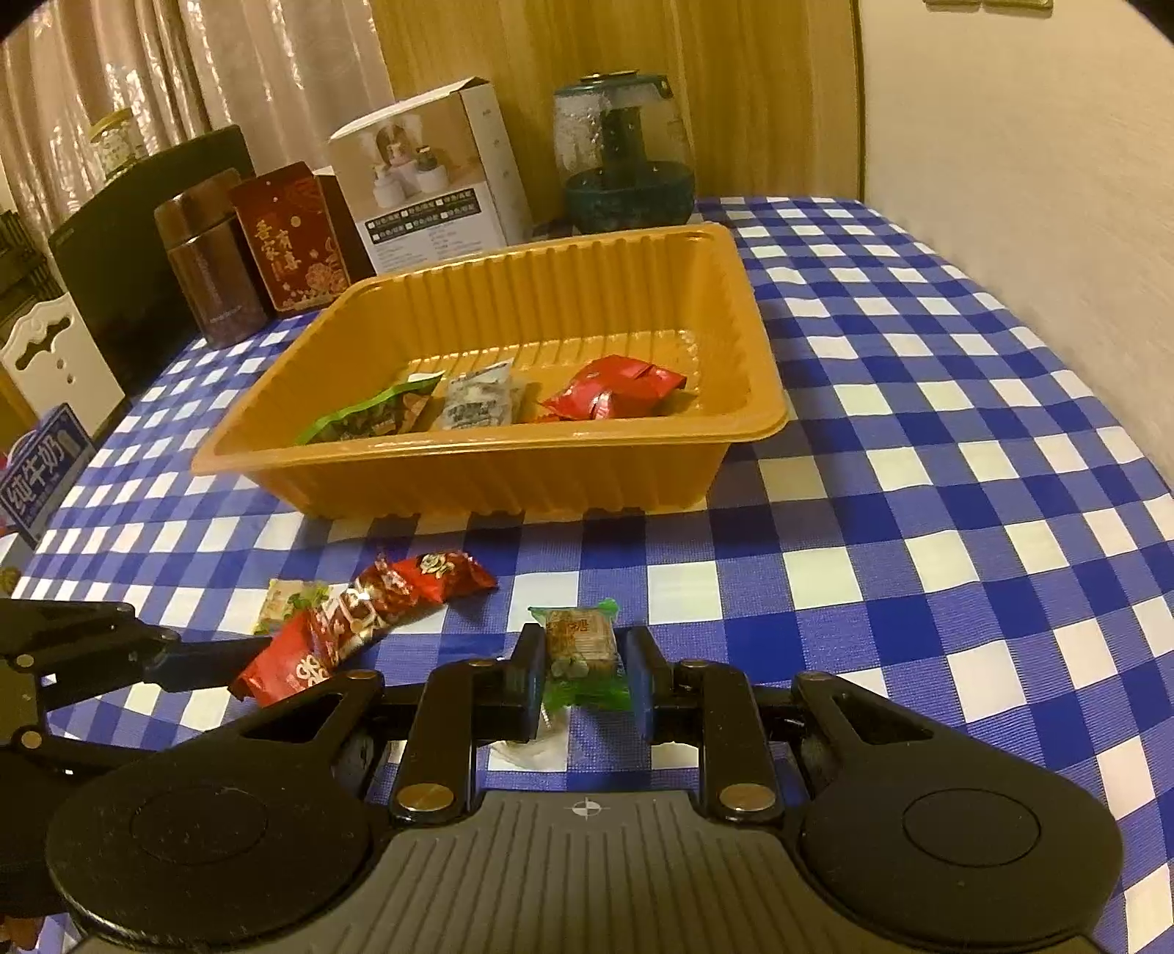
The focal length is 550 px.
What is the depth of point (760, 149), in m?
0.482
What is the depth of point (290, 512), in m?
0.287
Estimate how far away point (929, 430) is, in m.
0.240
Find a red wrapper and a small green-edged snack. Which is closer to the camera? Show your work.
Red wrapper: at (617, 385), depth: about 26.5 cm
Small green-edged snack: at (585, 674), depth: about 13.7 cm
Depths: 13.7 < 26.5
Answer: small green-edged snack
